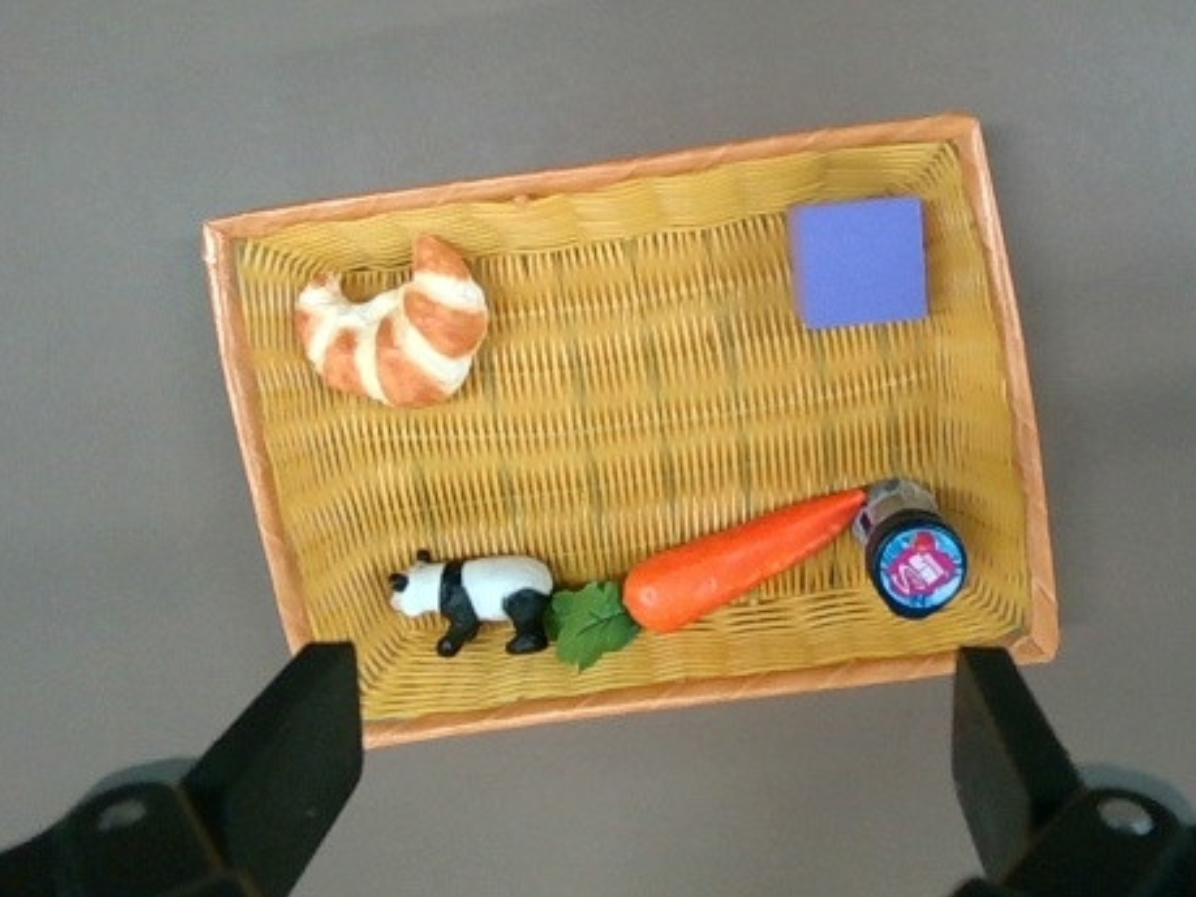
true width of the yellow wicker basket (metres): 0.28
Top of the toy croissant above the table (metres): 0.05
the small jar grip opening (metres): 0.04
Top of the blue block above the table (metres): 0.07
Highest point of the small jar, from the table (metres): 0.09
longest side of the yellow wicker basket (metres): 0.39
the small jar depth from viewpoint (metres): 0.49
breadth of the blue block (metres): 0.06
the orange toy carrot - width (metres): 0.03
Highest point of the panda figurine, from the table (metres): 0.04
